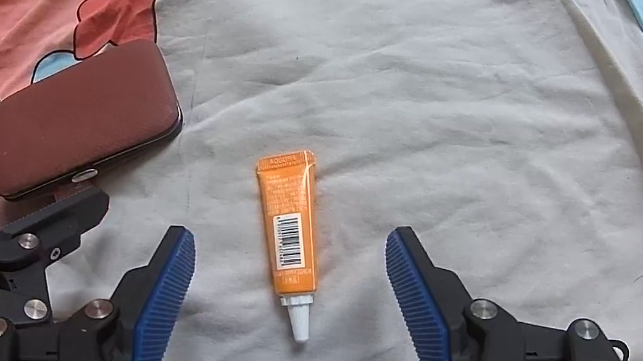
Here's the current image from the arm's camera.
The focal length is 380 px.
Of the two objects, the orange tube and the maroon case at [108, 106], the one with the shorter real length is the orange tube.
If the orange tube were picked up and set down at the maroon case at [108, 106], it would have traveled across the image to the left.
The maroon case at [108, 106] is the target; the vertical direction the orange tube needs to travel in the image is up.
